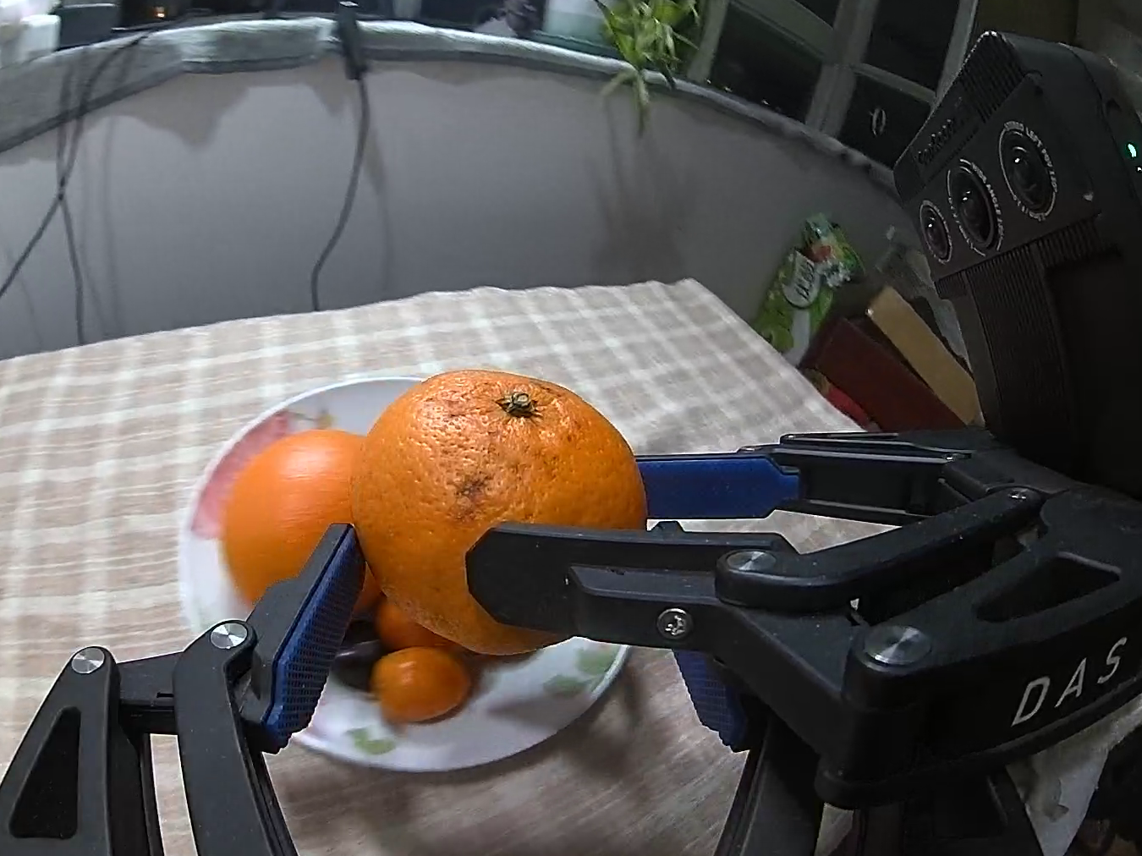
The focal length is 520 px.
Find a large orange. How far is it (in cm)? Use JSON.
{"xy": [466, 453], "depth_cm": 9.9}
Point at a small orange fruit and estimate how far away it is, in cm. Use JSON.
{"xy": [420, 683], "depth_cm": 13.7}
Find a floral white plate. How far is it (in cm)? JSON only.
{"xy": [532, 698], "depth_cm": 15.1}
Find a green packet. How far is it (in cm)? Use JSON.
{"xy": [823, 259], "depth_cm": 69.3}
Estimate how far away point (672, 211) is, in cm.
61.5
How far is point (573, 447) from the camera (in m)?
0.105
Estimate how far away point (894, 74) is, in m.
1.195
